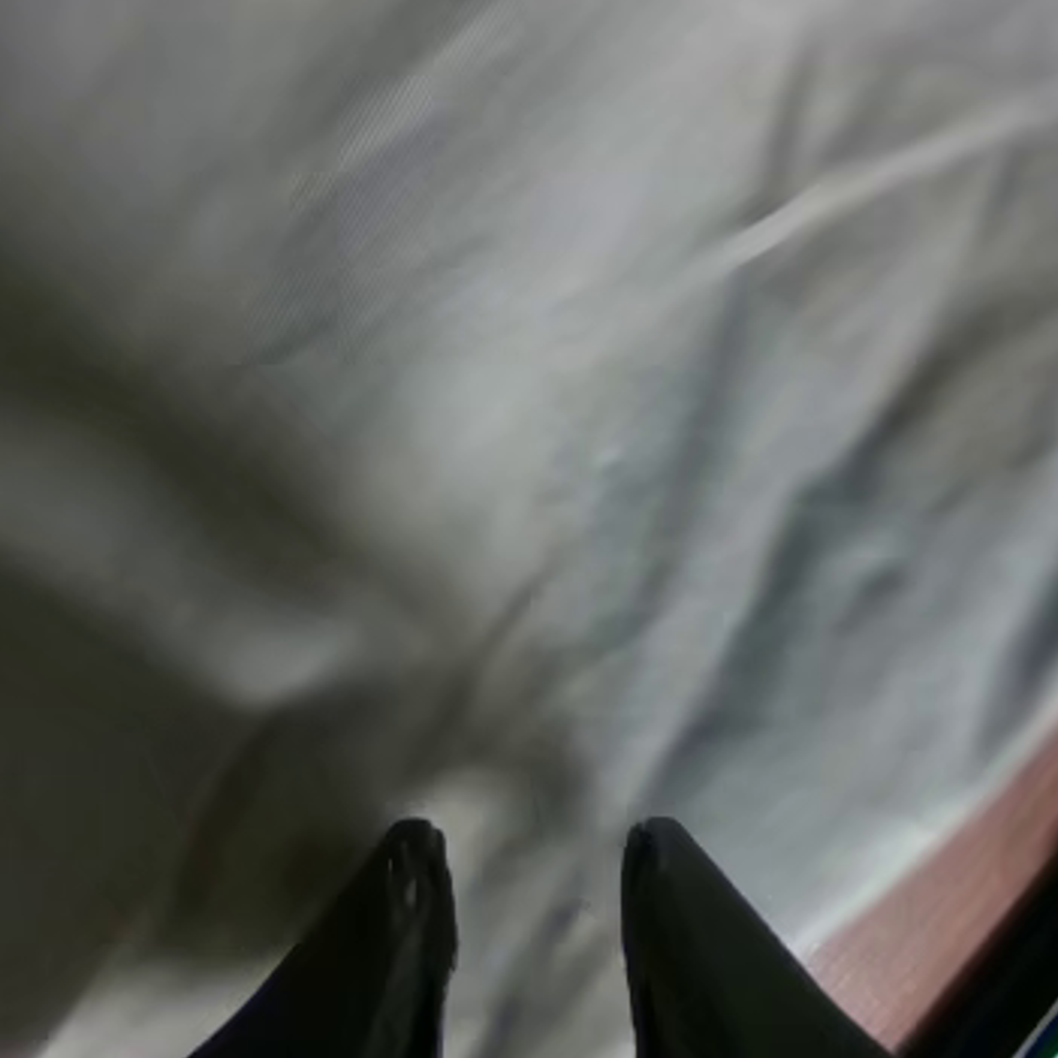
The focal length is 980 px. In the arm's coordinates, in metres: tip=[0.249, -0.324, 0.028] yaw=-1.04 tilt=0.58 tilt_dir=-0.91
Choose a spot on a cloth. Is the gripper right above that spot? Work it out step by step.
Cloth: at (525, 411)
Spot straight below the gripper: (382, 709)
Gap right in the image ≈ 0.021 m
Gap up in the image ≈ 0.035 m
Image right, in the arm's axes = (cos(yaw), sin(yaw)) = (cos(-1.04), sin(-1.04)) = (0.506, -0.862)
Image up, in the arm's axes = (-sin(yaw), cos(yaw)) = (0.862, 0.506)
Move = gap right × image right + gap up × image up = 0.021 × (0.506, -0.862) + 0.035 × (0.862, 0.506) = (0.041, 0.000) m
Goal = tip + move = (0.249, -0.324) + (0.041, 0.000) = (0.290, -0.324) m
Length of the move = √(0.041² + 0.000²) = 0.041 m
Lined up (within 0.02 m)? 0.041 ≥ 0.02, so no
